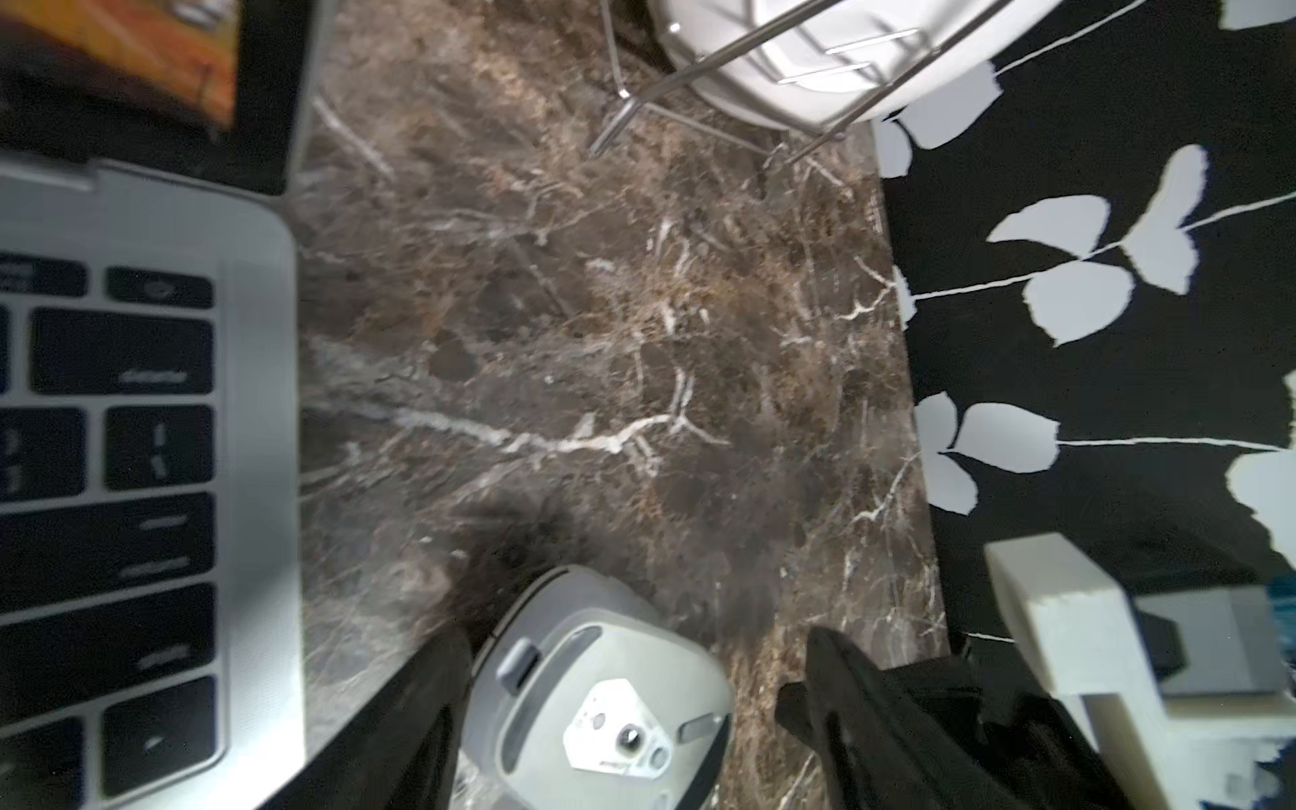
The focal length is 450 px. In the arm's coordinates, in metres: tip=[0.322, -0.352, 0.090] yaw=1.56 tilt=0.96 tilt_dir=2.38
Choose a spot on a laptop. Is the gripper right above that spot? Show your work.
Laptop: at (155, 96)
Going straight down, the gripper lands at: (554, 618)
Offset right in the image: about -0.085 m
Offset up in the image: about 0.102 m
Image right, in the arm's axes = (cos(yaw), sin(yaw)) = (cos(1.56), sin(1.56)) = (0.011, 1.000)
Image up, in the arm's axes = (-sin(yaw), cos(yaw)) = (-1.000, 0.011)
Move = offset right * image right + offset up * image up = -0.085 * (0.011, 1.000) + 0.102 * (-1.000, 0.011) = (-0.103, -0.084) m
New position = tip + move = (0.322, -0.352) + (-0.103, -0.084) = (0.219, -0.436) m
Length of the move = sqrt((-0.103)^2 + (-0.084)^2) = 0.133 m
Lined up (within 0.02 m)? 0.133 >= 0.02, so no
